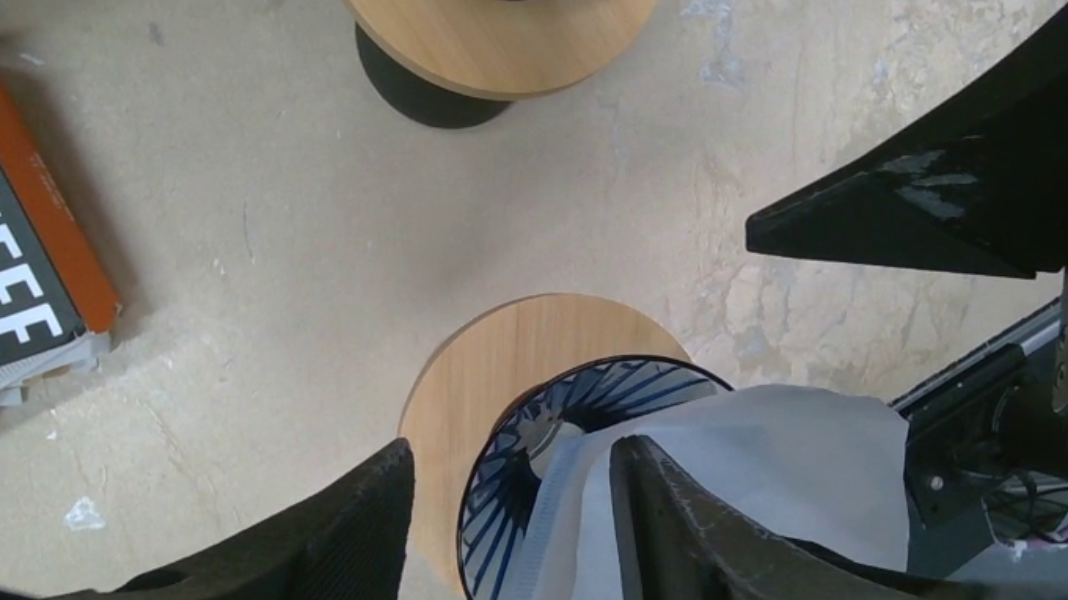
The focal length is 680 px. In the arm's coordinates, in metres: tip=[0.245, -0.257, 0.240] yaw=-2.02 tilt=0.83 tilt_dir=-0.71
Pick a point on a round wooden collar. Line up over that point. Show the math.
Round wooden collar: at (497, 49)
Where the gripper would land: (466, 394)
Error right in the image: about 0.009 m
Error up in the image: about 0.114 m
Image right, in the arm's axes = (cos(yaw), sin(yaw)) = (cos(-2.02), sin(-2.02)) = (-0.434, -0.901)
Image up, in the arm's axes = (-sin(yaw), cos(yaw)) = (0.901, -0.434)
Move = error right * image right + error up * image up = 0.009 * (-0.434, -0.901) + 0.114 * (0.901, -0.434) = (0.099, -0.058) m
Target = tip + move = (0.245, -0.257) + (0.099, -0.058) = (0.344, -0.315) m
Length of the move = sqrt(0.099^2 + (-0.058)^2) = 0.115 m
Already lined up (within 0.02 m)? 0.115 >= 0.02, so no
